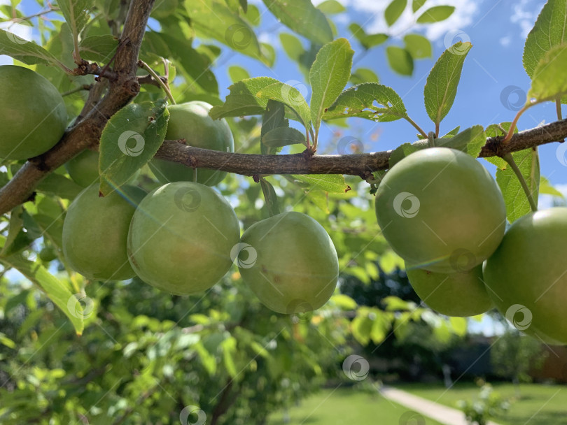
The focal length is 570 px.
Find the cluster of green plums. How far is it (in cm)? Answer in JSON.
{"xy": [195, 229], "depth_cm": 17.9}
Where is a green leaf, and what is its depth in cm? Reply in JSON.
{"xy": [329, 77], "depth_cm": 19.0}
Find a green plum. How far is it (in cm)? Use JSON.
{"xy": [440, 210], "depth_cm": 15.7}
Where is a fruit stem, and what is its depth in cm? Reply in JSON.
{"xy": [521, 179], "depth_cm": 18.1}
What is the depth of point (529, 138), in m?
0.179
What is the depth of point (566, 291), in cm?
16.1
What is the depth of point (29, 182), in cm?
21.5
